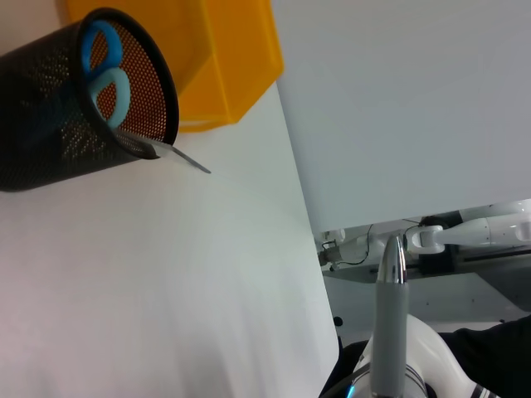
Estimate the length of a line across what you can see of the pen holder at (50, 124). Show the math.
Physical span ≈ 7.7 cm
Edges: (61, 29), (95, 171)
Span in the image = √((95 − 61)² + (171 − 29)²) = 146 px
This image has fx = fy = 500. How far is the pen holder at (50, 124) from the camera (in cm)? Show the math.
Depth = focal length × physical span / span in the image = 500 × 7.7 / 146 = 26.4 cm
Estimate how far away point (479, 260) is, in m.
1.918
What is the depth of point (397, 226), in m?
1.906
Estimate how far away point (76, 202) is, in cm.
36.0
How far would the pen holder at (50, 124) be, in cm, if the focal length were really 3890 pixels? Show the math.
Depth = focal length × physical span / span in the image = 3890 × 7.7 / 146 = 205.2 cm
